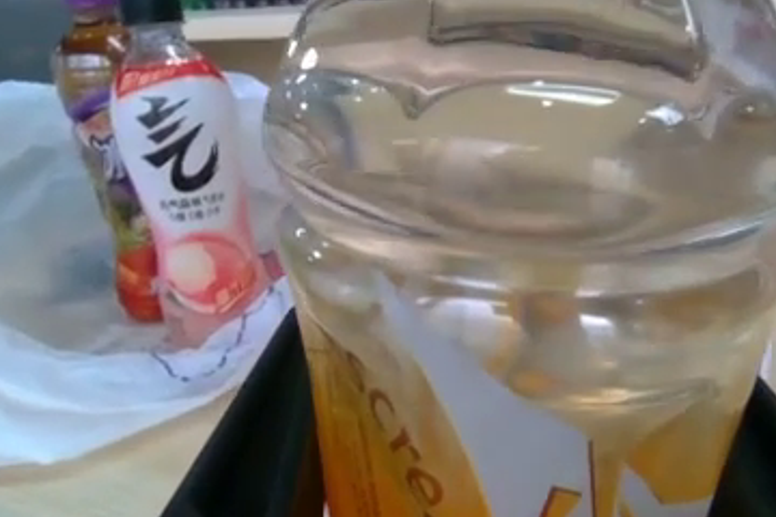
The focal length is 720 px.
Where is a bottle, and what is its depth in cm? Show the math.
Pixel: (173, 98)
Edge pixels: (130, 173), (238, 154)
Size in the image = sqrt((238 - 130)^2 + (173 - 154)^2) = 110 px
Physical size ≈ 5.9 cm
Distance from the camera = focal length * physical size / size in the image = 720 * 5.9 / 110 = 38.6 cm
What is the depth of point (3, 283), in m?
0.512
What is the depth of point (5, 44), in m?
0.688
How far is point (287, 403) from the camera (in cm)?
10.0
